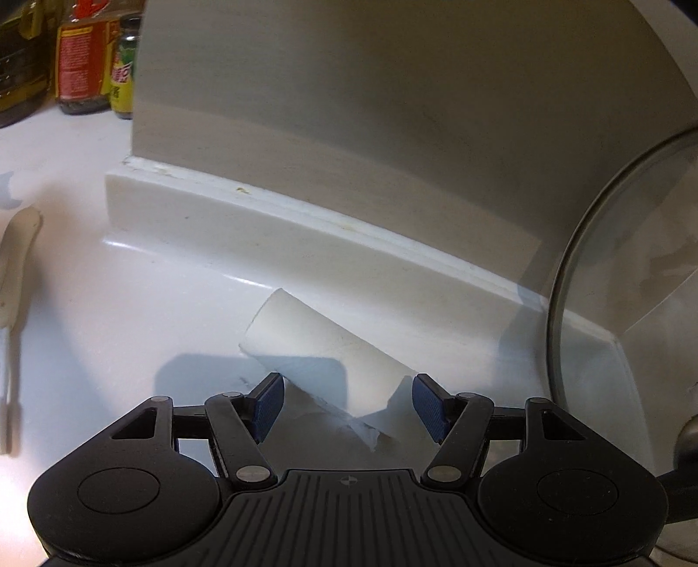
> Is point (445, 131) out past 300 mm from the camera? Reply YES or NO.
NO
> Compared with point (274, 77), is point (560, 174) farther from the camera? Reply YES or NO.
YES
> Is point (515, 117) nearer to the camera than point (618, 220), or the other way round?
point (515, 117)
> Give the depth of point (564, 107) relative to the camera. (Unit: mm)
113
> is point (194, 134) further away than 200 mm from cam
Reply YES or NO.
NO
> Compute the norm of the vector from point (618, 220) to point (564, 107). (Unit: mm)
90
